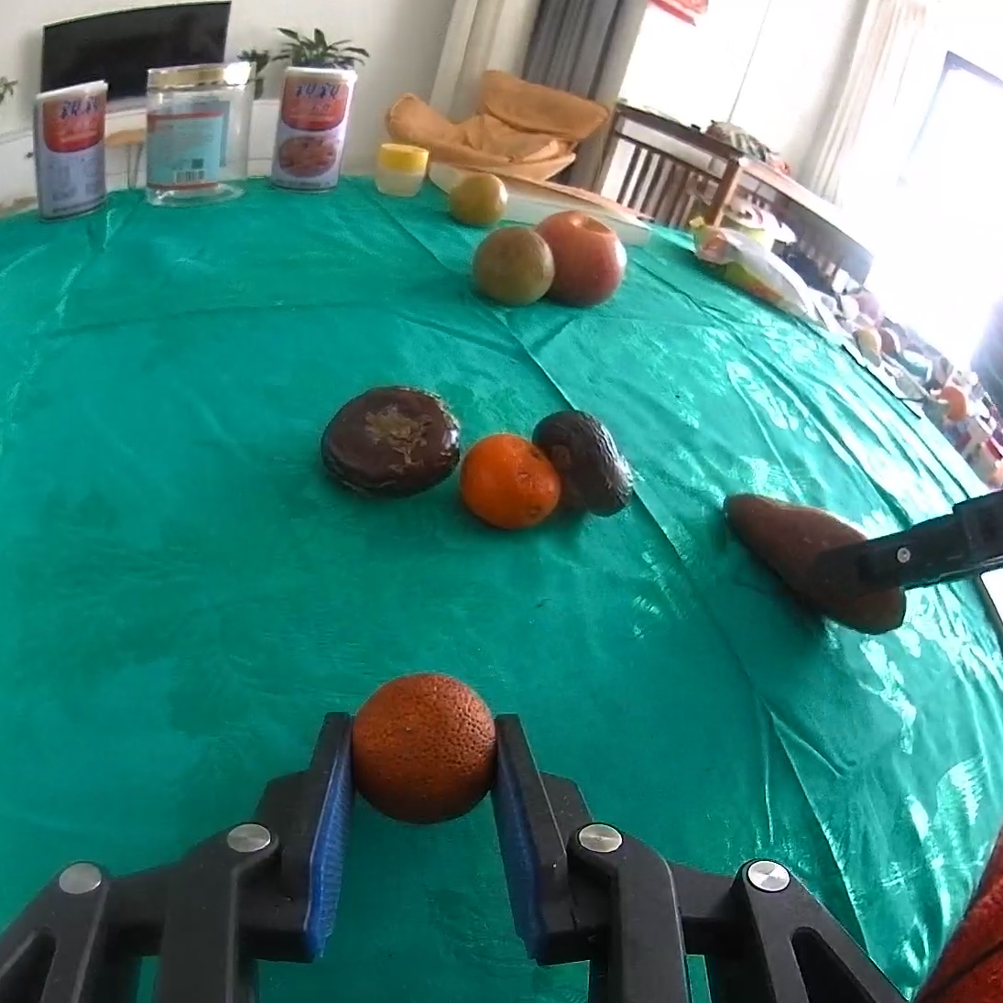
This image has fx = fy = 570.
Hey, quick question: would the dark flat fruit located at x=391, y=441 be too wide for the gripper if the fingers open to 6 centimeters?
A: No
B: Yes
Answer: A: No
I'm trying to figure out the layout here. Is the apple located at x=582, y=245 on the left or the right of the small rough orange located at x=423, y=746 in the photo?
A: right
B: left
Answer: A: right
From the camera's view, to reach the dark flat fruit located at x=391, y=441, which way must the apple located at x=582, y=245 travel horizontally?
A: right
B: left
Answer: B: left
